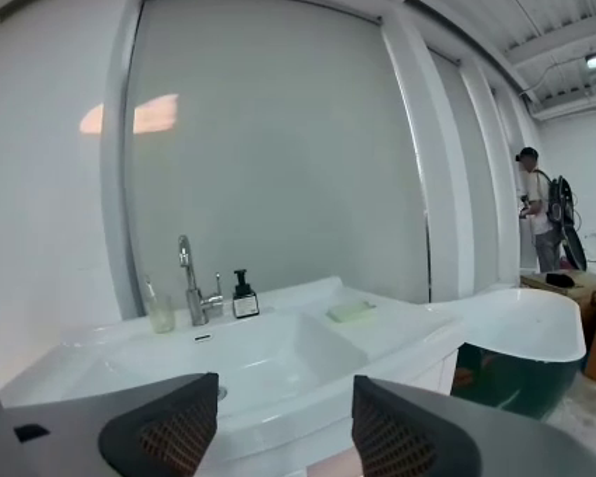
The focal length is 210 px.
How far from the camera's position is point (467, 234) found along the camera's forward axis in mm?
1137

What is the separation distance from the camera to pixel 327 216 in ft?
3.168

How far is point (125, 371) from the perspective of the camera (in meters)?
0.389

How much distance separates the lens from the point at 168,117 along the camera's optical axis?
2.452 ft

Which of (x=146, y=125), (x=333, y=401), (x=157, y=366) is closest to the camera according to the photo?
(x=333, y=401)

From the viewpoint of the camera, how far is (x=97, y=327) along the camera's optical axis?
1.514ft

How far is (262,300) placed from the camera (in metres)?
0.673

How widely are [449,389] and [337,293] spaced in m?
0.447

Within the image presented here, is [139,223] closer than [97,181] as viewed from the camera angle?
No

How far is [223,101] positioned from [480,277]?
80.42 inches

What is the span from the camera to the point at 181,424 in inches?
1.94

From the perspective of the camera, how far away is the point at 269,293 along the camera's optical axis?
2.279 feet

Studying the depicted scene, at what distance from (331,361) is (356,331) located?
0.090 metres

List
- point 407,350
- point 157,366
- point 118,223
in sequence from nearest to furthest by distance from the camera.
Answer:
point 407,350 < point 157,366 < point 118,223

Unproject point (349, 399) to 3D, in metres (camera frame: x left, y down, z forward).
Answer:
(-0.074, 0.213, 0.231)

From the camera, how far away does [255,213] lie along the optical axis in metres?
0.845

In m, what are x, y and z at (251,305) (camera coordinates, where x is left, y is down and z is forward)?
(0.133, 0.190, 0.576)

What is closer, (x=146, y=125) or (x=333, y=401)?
(x=333, y=401)

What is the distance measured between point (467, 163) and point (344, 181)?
1.237m

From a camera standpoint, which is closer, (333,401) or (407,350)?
(333,401)

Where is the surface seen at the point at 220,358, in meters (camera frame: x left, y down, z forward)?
(0.213, 0.326, 0.499)

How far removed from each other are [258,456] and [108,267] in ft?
2.166

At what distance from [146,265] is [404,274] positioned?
1260 mm
